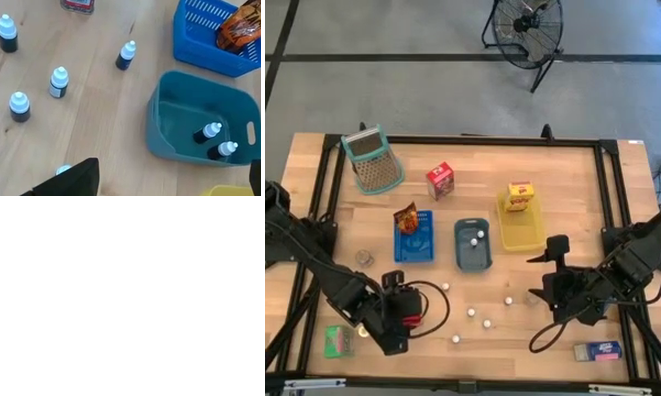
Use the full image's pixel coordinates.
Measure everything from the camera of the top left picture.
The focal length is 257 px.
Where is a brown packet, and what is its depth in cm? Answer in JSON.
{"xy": [249, 21], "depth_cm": 41.0}
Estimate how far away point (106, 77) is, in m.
0.34
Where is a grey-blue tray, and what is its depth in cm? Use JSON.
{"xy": [170, 116], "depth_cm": 36.1}
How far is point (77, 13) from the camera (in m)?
0.37
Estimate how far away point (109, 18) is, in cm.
38.6
